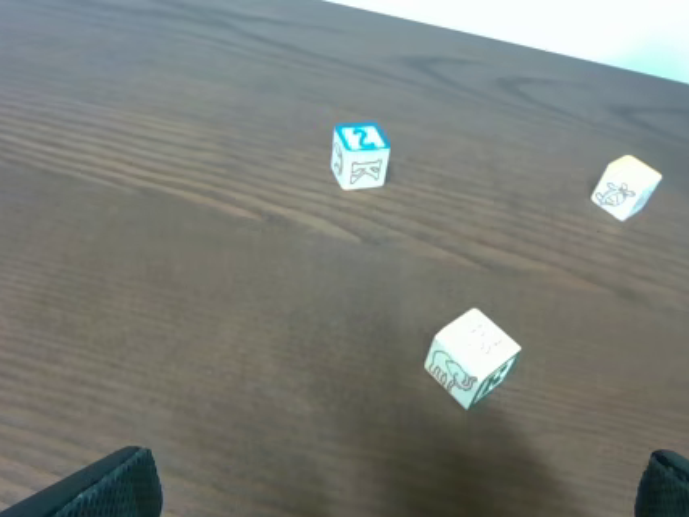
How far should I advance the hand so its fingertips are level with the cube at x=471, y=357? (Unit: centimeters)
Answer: 12.7 centimeters
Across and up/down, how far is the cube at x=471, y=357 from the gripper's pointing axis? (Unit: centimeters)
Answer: 3.5 centimeters right, then 5.7 centimeters down
